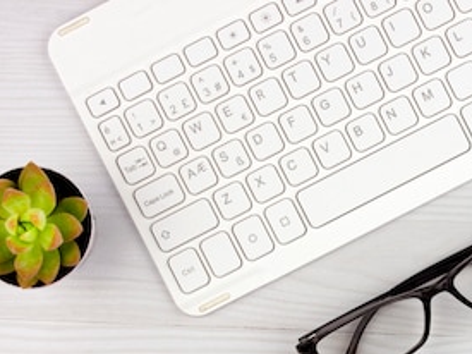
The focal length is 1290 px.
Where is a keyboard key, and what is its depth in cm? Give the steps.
Pixel: (383, 170)
Edges: (304, 212), (462, 131)
Apparent size = sqrt((462 - 304)**2 + (212 - 131)**2) = 178 px
Real size ~ 8.3 cm
Depth = focal length * real size / apparent size = 1290 * 8.3 / 178 = 60.2 cm
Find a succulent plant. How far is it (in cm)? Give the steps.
Pixel: (28, 227)
Edges: (4, 177), (52, 280)
Apparent size = sqrt((52 - 4)**2 + (280 - 177)**2) = 114 px
Real size ~ 4.9 cm
Depth = focal length * real size / apparent size = 1290 * 4.9 / 114 = 55.4 cm
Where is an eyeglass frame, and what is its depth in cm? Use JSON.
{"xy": [433, 289], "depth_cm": 60.4}
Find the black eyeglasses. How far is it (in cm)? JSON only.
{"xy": [459, 277], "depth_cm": 62.0}
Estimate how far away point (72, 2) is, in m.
0.61
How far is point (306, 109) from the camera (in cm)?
60.7
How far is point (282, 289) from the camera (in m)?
0.62
